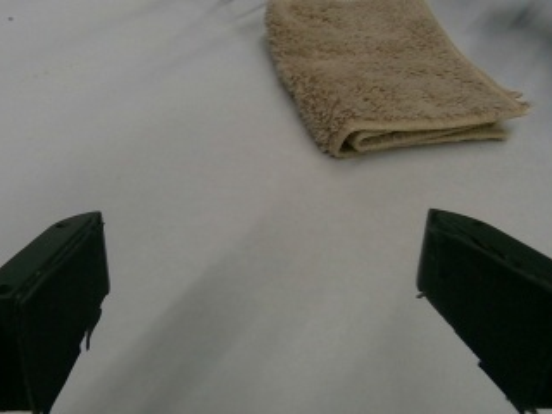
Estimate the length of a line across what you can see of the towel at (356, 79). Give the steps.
Physical span ≈ 13.5 cm
Endpoints: (280, 79), (492, 79)
Apparent span = 492 − 280 = 212 px
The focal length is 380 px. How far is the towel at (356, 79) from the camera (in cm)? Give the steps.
Distance from the camera = focal length × physical span / apparent span = 380 × 13.5 / 212 = 24.2 cm
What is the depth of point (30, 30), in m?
0.247
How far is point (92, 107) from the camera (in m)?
0.212
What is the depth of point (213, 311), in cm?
15.2
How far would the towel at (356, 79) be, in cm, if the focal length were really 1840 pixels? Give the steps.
Distance from the camera = focal length × physical span / apparent span = 1840 × 13.5 / 212 = 117.2 cm
